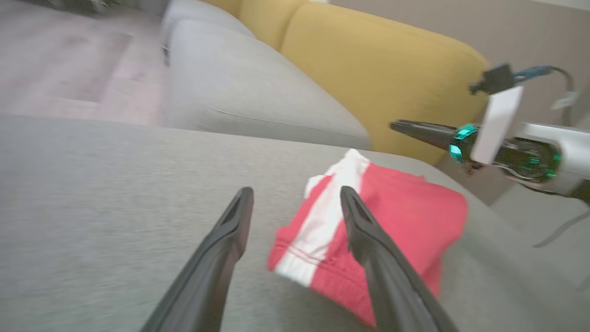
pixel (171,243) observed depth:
16.7 cm
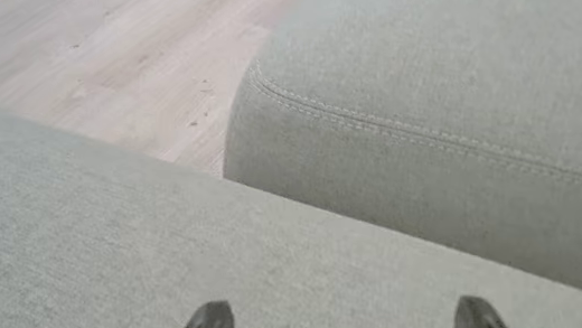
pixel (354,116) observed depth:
40.7 cm
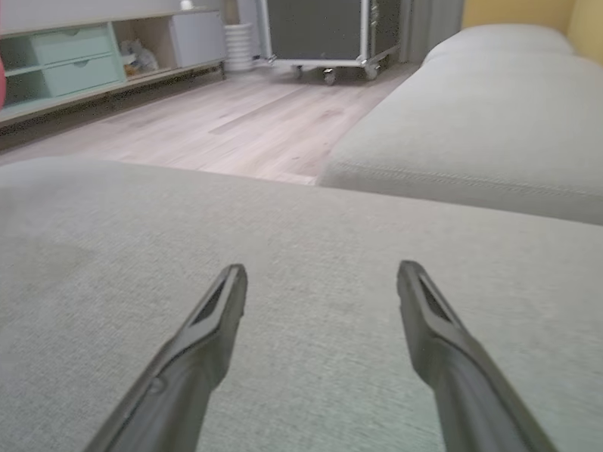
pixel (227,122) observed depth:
203.0 cm
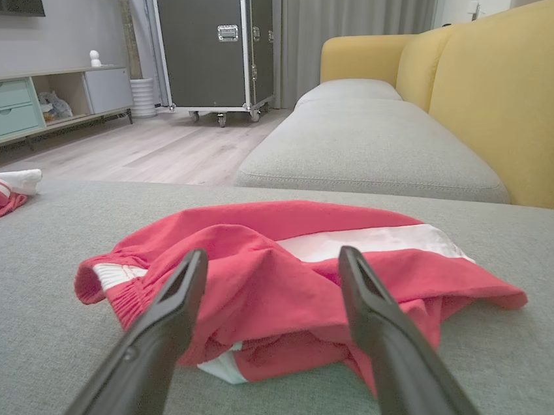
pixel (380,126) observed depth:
96.2 cm
